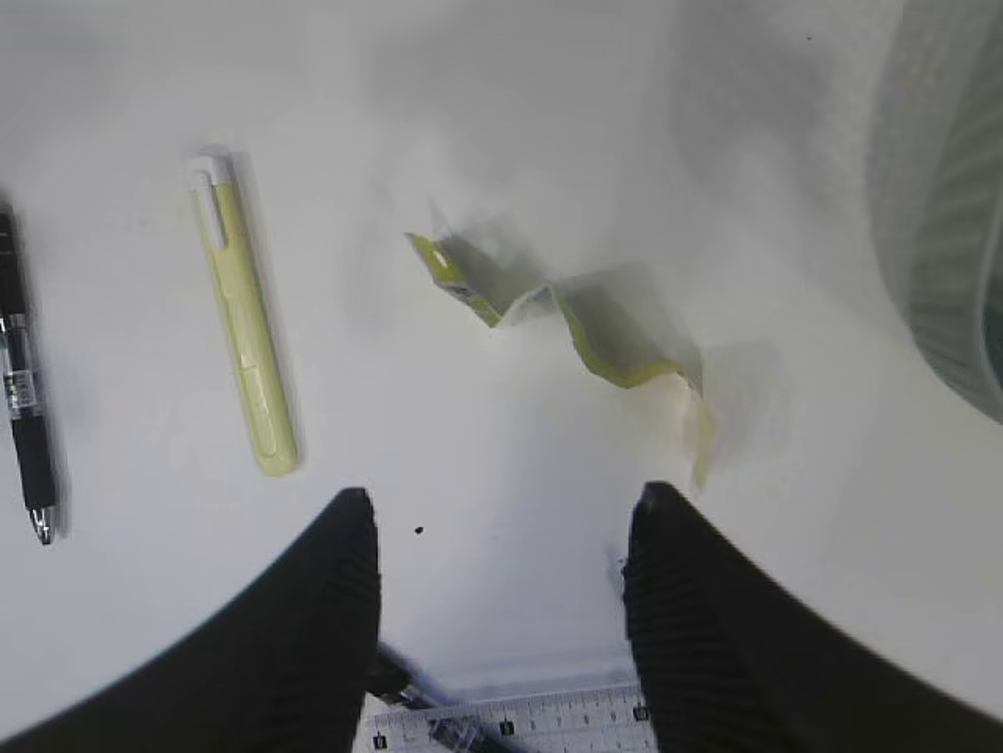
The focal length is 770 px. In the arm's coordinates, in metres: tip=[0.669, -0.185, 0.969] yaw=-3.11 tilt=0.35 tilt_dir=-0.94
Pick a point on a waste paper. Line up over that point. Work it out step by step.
Waste paper: at (564, 314)
Spot straight below the gripper: (577, 355)
Gap right in the picture ≈ -0.005 m
Gap up in the picture ≈ 0.015 m
Picture right, in the arm's axes = (cos(yaw), sin(yaw)) = (cos(-3.11), sin(-3.11)) = (-1.000, -0.032)
Picture up, in the arm's axes = (-sin(yaw), cos(yaw)) = (0.032, -1.000)
Move = gap right × picture right + gap up × picture up = -0.005 × (-1.000, -0.032) + 0.015 × (0.032, -1.000) = (0.005, -0.015) m
Target = tip + move = (0.669, -0.185) + (0.005, -0.015) = (0.674, -0.200) m
Length of the move = √(0.005² + (-0.015)²) = 0.016 m
Lined up before moving (within 0.02 m)? 0.016 < 0.02, so yes
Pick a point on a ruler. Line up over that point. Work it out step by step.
Ruler: at (517, 720)
Spot straight below the gripper: (577, 355)
Gap right in the picture ≈ -0.018 m
Gap up in the picture ≈ -0.135 m
Picture right, in the arm's axes = (cos(yaw), sin(yaw)) = (cos(-3.11), sin(-3.11)) = (-1.000, -0.032)
Picture up, in the arm's axes = (-sin(yaw), cos(yaw)) = (0.032, -1.000)
Move = gap right × picture right + gap up × picture up = -0.018 × (-1.000, -0.032) + (-0.135) × (0.032, -1.000) = (0.014, 0.136) m
Target = tip + move = (0.669, -0.185) + (0.014, 0.136) = (0.683, -0.049) m
Length of the move = √(0.014² + 0.136²) = 0.137 m
Lined up before moving (within 0.02 m)? 0.137 ≥ 0.02, so no
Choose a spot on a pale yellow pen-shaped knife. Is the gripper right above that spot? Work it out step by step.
Pale yellow pen-shaped knife: at (243, 331)
Spot straight below the gripper: (577, 355)
Gap right in the picture ≈ -0.134 m
Gap up in the picture ≈ 0.005 m
Picture right, in the arm's axes = (cos(yaw), sin(yaw)) = (cos(-3.11), sin(-3.11)) = (-1.000, -0.032)
Picture up, in the arm's axes = (-sin(yaw), cos(yaw)) = (0.032, -1.000)
Move = gap right × picture right + gap up × picture up = -0.134 × (-1.000, -0.032) + 0.005 × (0.032, -1.000) = (0.134, -0.001) m
Target = tip + move = (0.669, -0.185) + (0.134, -0.001) = (0.803, -0.186) m
Length of the move = √(0.134² + (-0.001)²) = 0.134 m
Lined up (within 0.02 m)? 0.134 ≥ 0.02, so no
